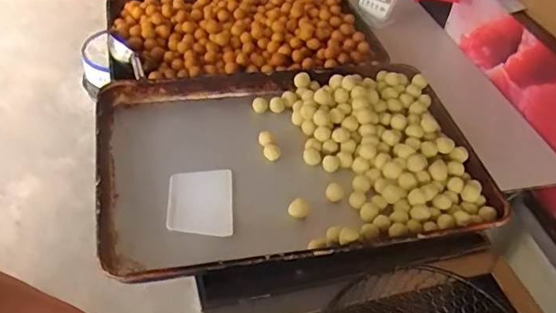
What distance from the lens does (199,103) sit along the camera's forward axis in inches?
39.72

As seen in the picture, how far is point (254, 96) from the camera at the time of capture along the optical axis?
3.337 feet

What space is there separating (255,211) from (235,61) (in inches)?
18.53

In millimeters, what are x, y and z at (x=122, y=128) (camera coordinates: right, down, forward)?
(-270, -49, 928)

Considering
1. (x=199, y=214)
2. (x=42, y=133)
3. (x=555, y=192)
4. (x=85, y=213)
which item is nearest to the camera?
(x=199, y=214)

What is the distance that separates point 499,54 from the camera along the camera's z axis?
1.246m

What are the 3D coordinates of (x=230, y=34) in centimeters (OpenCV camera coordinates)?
(-10.9, -28.2, 123.9)

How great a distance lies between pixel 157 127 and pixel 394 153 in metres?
0.413

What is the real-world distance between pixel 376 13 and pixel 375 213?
79.0 cm

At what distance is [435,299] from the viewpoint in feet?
2.294

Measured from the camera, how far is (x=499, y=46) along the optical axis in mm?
1245

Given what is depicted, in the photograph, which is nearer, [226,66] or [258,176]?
[258,176]

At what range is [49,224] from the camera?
198.8 cm

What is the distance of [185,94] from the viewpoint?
987 mm

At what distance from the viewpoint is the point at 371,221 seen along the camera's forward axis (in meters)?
0.818

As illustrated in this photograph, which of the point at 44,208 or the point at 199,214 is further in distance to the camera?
the point at 44,208

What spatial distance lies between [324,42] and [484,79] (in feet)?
1.299

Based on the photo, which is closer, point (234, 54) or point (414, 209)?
point (414, 209)

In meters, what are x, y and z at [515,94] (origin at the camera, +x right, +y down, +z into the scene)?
(0.540, -0.141, 1.212)

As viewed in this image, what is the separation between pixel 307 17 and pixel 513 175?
614 millimetres

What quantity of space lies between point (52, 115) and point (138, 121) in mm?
1547

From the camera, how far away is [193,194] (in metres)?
0.824

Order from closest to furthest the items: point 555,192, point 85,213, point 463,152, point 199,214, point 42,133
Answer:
point 199,214
point 463,152
point 555,192
point 85,213
point 42,133
